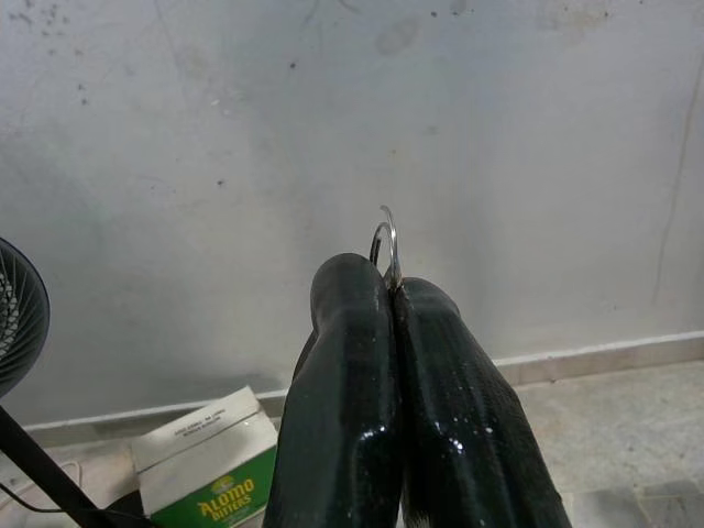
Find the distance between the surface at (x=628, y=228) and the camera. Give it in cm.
~90.8 cm
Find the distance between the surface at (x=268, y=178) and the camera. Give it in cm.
~84.0 cm
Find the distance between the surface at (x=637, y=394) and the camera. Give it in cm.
~103.6 cm
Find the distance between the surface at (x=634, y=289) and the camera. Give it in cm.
~98.5 cm
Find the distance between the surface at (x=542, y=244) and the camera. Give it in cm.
~91.9 cm
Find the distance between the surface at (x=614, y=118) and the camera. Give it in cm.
~81.3 cm
